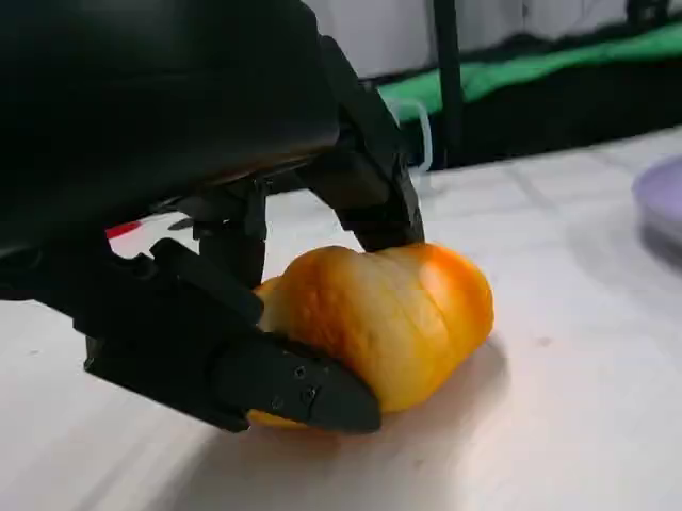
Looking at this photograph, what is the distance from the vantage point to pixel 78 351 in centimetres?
25.2

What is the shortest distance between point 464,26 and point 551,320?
1.622 m

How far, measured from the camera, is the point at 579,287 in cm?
20.1

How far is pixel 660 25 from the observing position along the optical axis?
0.731 meters

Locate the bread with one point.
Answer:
(378, 318)

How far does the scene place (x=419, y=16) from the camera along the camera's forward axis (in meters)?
1.474

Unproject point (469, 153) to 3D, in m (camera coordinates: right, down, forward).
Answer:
(0.154, -0.130, 0.524)

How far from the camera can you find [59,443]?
0.566ft

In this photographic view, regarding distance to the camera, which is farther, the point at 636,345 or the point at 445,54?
the point at 445,54

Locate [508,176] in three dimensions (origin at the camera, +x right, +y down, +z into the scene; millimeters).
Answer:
(163, -82, 422)

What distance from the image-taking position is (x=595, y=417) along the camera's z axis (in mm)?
129

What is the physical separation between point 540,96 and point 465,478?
0.492 metres

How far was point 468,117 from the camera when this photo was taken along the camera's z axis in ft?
1.705

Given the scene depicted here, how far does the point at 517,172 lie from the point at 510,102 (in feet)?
0.427

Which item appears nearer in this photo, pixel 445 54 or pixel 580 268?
pixel 580 268

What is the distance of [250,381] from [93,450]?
0.383 ft

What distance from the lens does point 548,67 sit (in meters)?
0.495

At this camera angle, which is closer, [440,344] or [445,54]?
[440,344]
